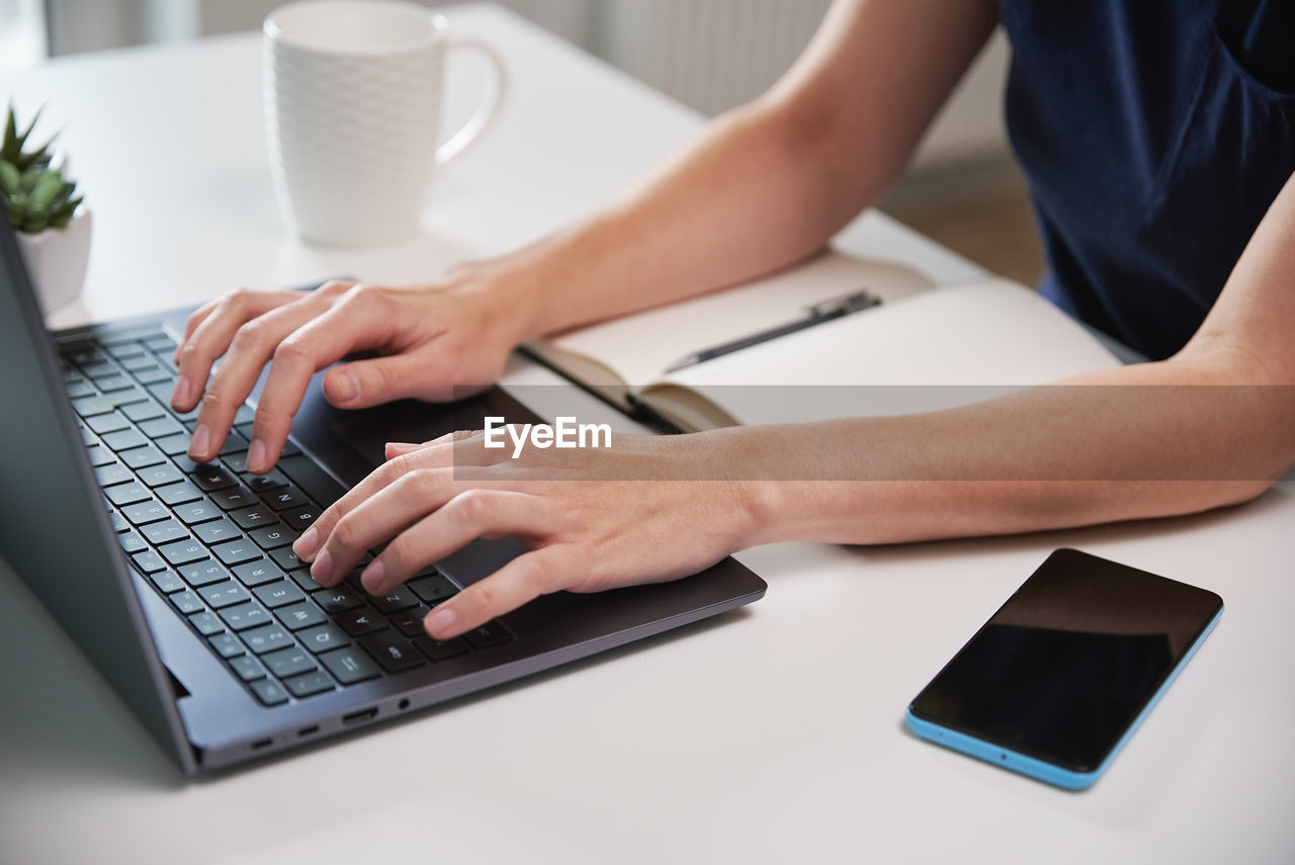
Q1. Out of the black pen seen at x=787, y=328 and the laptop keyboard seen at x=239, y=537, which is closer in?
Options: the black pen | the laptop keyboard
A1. the laptop keyboard

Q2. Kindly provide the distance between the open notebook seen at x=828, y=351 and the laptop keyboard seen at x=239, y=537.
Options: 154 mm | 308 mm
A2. 308 mm

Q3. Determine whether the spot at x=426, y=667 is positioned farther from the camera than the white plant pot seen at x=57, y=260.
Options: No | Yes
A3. No

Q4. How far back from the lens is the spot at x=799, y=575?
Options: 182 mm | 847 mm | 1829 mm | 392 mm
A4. 847 mm

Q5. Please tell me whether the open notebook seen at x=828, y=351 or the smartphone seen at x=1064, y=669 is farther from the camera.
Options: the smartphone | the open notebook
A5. the open notebook

